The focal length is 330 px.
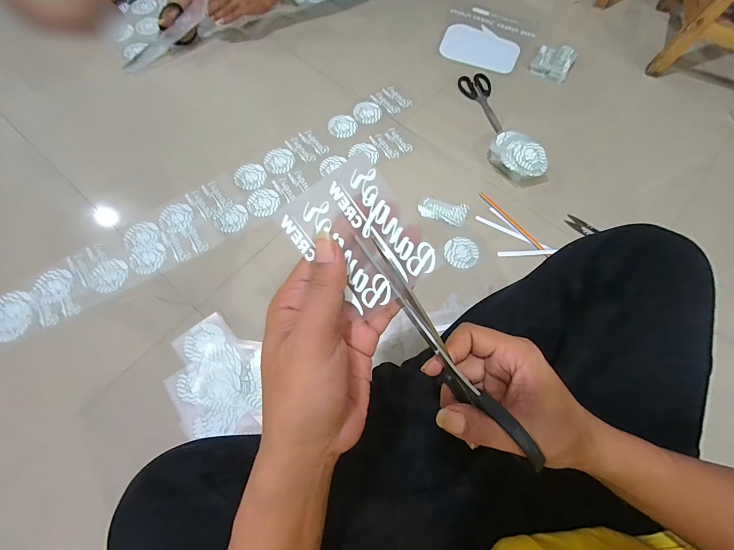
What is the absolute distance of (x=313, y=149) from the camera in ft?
2.460

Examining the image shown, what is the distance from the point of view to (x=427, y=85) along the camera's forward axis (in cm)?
83.1

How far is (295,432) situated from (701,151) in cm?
106.6

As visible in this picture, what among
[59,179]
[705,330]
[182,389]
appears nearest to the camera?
[705,330]

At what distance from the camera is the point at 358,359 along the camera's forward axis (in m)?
0.234

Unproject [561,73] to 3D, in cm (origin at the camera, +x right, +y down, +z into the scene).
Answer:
(47.7, -49.3, 81.9)

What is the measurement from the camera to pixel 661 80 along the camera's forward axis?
2.769ft

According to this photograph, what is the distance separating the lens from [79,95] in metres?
1.034

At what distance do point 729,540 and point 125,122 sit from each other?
158.5cm

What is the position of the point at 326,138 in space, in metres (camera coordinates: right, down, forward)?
(-0.092, -0.311, 0.762)

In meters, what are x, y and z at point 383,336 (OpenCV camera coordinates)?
(0.029, 0.109, 0.589)

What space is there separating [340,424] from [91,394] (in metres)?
0.549

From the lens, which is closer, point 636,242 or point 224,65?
point 636,242

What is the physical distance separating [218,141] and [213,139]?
0.57 inches

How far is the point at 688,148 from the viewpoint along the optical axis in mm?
770

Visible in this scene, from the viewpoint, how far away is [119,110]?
111.7 centimetres

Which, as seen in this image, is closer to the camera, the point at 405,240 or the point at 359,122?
the point at 405,240

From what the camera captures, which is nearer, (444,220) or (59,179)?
(444,220)

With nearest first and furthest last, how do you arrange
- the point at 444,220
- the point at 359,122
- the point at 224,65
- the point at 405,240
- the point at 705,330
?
the point at 405,240
the point at 705,330
the point at 444,220
the point at 359,122
the point at 224,65

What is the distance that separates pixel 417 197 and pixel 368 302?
0.527 meters

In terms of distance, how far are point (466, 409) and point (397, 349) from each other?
35.7 centimetres

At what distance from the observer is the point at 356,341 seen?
235 mm

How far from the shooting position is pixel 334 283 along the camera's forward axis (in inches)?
7.94
